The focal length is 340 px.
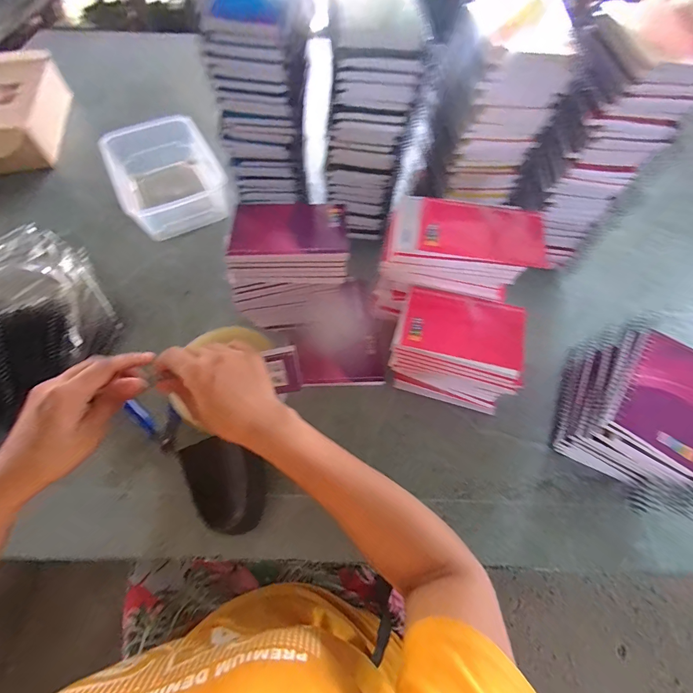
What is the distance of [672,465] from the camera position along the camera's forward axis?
0.305 metres

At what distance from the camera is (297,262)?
37.5cm

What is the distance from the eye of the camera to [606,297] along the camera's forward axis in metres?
0.549

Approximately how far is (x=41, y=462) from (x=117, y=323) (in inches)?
11.35

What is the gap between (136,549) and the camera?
1.224 ft

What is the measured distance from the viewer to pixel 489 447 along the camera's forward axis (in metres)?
0.418

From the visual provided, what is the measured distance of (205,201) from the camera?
56.7 cm

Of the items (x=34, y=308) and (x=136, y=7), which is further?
(x=136, y=7)

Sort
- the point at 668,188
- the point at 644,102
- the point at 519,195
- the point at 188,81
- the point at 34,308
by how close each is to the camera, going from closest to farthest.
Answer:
1. the point at 644,102
2. the point at 519,195
3. the point at 34,308
4. the point at 668,188
5. the point at 188,81

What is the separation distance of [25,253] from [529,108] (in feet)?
2.458

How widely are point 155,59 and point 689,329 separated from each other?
4.172 feet

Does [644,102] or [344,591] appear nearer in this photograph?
[644,102]

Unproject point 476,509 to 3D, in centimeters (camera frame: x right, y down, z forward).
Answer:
(14.8, 18.6, 38.6)

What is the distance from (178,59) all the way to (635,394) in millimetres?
1224

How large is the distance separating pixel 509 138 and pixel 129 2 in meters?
2.643

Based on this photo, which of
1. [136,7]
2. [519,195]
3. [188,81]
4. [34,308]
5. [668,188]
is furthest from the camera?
[136,7]

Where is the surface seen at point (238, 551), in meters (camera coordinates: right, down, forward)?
(-0.118, 0.223, 0.368)

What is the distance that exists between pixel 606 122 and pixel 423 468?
0.434 meters

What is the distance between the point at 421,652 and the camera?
0.677 ft

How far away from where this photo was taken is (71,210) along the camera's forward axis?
77.2cm

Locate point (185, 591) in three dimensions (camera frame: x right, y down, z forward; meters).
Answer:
(-0.225, 0.343, 0.474)

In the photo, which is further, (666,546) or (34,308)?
(34,308)

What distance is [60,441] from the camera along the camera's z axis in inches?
10.47
